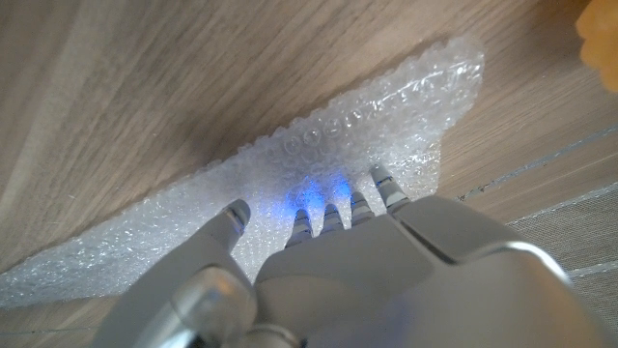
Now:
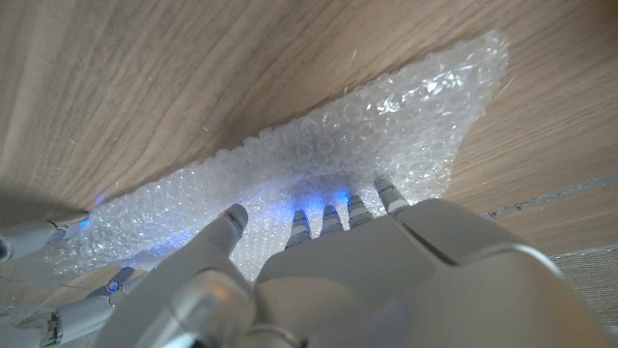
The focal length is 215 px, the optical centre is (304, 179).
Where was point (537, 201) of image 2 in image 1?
[495, 182]
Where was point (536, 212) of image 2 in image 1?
[495, 190]
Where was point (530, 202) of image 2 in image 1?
[490, 184]
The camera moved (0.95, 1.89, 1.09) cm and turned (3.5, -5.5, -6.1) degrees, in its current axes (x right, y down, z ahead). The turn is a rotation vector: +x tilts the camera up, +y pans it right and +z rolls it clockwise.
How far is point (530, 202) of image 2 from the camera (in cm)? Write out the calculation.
Same point in image 1: (490, 184)
Lens distortion: small
Without the rotation = (490, 184) rotated by (-3.5, 5.5, 6.1) degrees = (528, 221)
Disparity in y = 221 − 202 = 19 px
Pixels from centre = 221 − 179 = 42 px
Depth = (focal length × move down − pixels from centre × move ahead) / disparity = (215 × 1.89 − 42 × 1.09) / 19 = (406.35 − 45.78) / 19 = 360.57 / 19 = 19.0 cm
